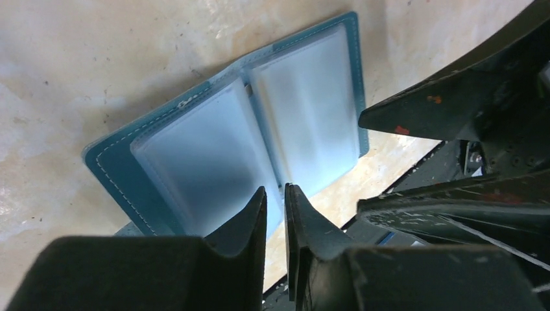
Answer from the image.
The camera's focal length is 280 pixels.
Are the camera and the spot at pixel x=160, y=80 less than 0.06 m apart? Return a boolean.
False
Please report the distance between the lens and the spot at pixel x=343, y=155.
0.191 m.
Work out how far the spot at pixel x=111, y=185 is from the camera's viewpoint.
0.111 m.
Distance of the spot at pixel x=71, y=170 from the lens?
0.118 m.
